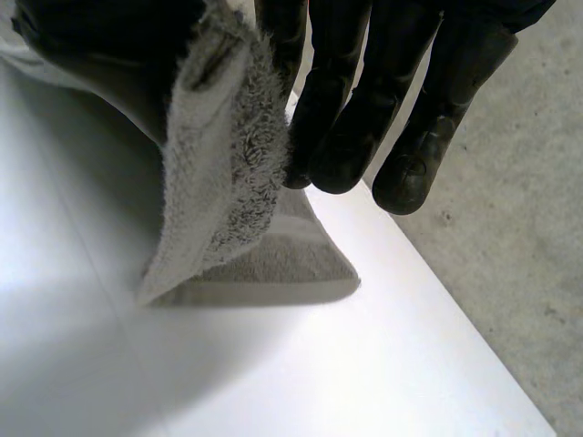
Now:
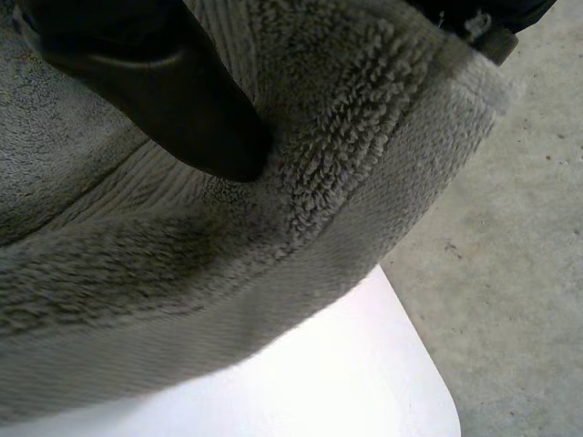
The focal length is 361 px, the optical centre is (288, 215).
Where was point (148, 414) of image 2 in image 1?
out of view
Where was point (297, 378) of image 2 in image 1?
out of view
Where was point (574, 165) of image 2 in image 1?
out of view
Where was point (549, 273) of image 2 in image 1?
out of view
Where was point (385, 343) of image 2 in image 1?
[508, 414]
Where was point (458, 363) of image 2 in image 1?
out of view
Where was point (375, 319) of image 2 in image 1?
[492, 388]
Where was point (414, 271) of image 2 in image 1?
[517, 337]
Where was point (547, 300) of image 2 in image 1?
out of view
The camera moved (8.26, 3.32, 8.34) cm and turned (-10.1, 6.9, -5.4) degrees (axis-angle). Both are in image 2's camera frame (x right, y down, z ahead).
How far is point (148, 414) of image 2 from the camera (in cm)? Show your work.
Match in image 1: out of view, so can't triangulate
Depth by eye ≈ 18.4 cm
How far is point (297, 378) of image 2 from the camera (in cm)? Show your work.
Match in image 1: out of view, so can't triangulate
Depth by eye ≈ 28.4 cm
